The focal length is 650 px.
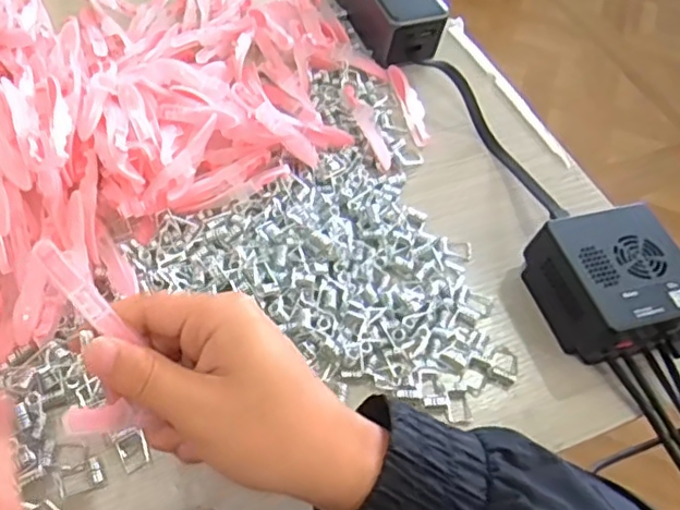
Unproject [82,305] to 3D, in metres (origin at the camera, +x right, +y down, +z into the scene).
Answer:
(-0.113, 0.022, 0.275)

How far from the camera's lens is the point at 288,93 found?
1.598ft

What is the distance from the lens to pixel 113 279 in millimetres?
379

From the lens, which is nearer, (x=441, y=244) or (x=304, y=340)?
(x=304, y=340)

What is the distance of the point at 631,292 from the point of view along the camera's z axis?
0.402m

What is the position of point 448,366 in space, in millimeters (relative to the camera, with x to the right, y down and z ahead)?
(62, 65, 405)

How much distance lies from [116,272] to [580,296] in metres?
0.272

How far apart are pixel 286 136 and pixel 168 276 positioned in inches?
5.12

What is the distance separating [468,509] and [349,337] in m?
0.128

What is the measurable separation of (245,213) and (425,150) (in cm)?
15.3

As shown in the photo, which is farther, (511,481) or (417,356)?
(417,356)

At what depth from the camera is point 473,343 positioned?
1.363 feet

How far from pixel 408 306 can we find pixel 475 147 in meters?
0.163

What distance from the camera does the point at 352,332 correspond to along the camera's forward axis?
0.399 m

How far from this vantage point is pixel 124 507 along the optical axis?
33.6 cm

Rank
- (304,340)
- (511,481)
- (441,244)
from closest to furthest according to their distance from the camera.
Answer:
(511,481) → (304,340) → (441,244)

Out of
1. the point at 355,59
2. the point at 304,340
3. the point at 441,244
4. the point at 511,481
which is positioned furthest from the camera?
the point at 355,59

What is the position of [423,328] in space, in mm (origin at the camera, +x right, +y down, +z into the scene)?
(48, 43, 408)

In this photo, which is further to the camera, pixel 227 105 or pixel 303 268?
pixel 227 105

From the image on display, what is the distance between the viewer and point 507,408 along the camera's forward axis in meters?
0.401

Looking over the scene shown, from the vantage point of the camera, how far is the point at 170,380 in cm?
27.0

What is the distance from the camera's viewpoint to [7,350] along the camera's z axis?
368mm
